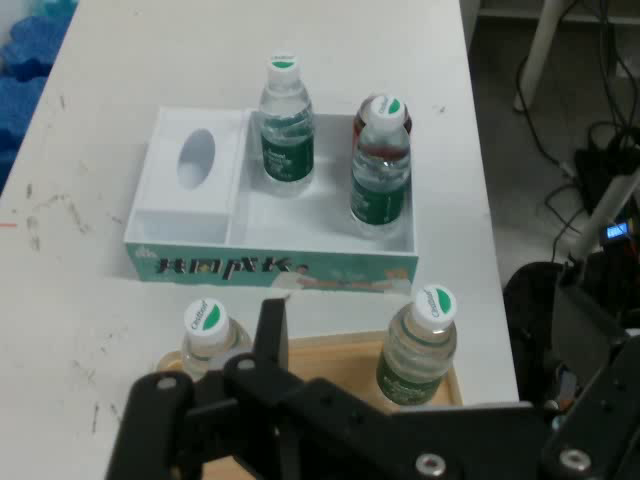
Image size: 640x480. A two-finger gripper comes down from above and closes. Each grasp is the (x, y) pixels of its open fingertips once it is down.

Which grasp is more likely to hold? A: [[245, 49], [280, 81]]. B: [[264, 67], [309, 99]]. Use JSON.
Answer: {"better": "B", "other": "finger_hits_object"}

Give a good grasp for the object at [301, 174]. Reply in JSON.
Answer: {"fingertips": [[255, 105], [318, 70]]}

